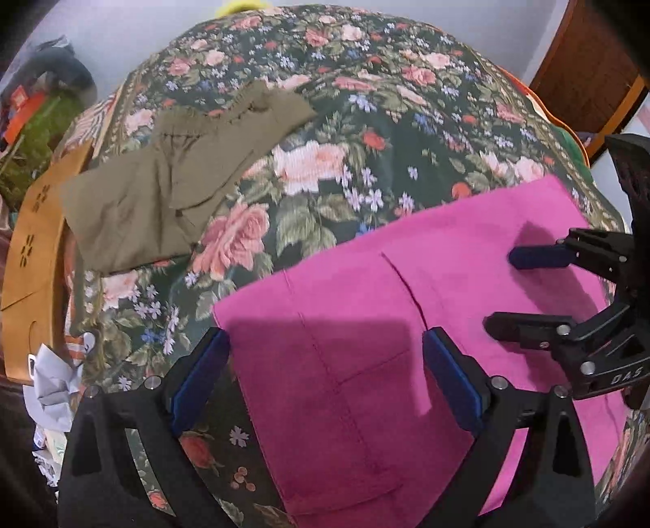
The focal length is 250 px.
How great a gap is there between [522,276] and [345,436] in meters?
0.15

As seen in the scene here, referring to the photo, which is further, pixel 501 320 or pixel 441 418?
pixel 501 320

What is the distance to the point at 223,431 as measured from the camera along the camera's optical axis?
101mm

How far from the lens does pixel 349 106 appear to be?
189 mm

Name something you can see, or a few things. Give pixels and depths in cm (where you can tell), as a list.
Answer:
- floral bedspread (325,134): 17.7 cm
- tan wooden board (32,260)

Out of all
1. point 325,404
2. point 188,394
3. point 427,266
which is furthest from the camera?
point 427,266

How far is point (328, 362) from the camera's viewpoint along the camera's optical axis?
100mm

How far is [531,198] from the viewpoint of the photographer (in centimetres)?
17.1

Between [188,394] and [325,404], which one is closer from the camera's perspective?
[188,394]

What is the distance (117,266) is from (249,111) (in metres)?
0.23

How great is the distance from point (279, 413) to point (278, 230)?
0.328 feet

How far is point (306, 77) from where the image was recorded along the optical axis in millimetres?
326

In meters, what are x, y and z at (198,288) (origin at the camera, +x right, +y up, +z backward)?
(-0.076, -0.016, -0.134)

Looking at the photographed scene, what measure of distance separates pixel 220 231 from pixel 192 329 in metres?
0.07

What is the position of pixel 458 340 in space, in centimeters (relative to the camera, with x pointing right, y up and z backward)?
(6.7, -4.0, -10.9)

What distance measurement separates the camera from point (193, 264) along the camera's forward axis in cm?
15.4

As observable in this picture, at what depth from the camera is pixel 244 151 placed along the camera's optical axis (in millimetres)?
226

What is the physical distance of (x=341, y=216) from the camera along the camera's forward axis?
158 millimetres
